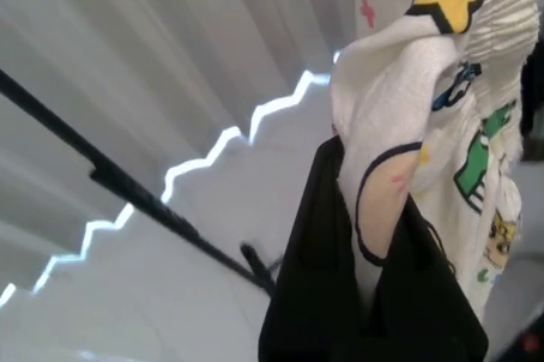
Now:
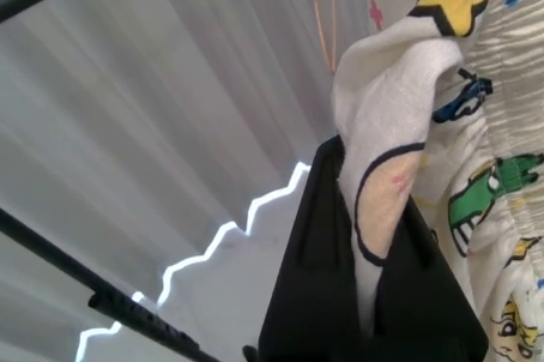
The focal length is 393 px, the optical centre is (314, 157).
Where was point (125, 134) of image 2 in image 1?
[126, 24]
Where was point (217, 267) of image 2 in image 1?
[220, 173]
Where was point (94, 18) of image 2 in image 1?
out of view
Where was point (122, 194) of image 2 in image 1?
[124, 89]
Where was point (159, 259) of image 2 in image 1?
[161, 161]
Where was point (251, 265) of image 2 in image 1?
[252, 171]
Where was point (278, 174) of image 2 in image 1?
[285, 82]
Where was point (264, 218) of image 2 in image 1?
[268, 127]
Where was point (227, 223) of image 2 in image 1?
[230, 128]
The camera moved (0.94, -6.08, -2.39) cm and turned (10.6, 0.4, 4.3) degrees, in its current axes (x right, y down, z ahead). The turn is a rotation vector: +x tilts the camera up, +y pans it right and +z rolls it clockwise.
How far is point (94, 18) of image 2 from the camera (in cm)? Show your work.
In image 1: out of view, so can't triangulate
Depth by eye ≈ 100.3 cm
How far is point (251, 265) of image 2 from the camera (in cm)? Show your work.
In image 1: (252, 171)
Lens distortion: small
Without the rotation = (252, 171) rotated by (-10.6, -0.4, -4.3) degrees = (252, 250)
Parallax in y = 250 - 265 = -15 px
Pixels from centre = 250 - 157 = 93 px
Depth = (focal length · move down - pixels from centre · move ahead) / parallax = (393 · (-6.08) - 93 · (-2.39)) / (-15) = (-2389.44 - (-222.27)) / (-15) = -2167.17 / (-15) = 144.5 cm
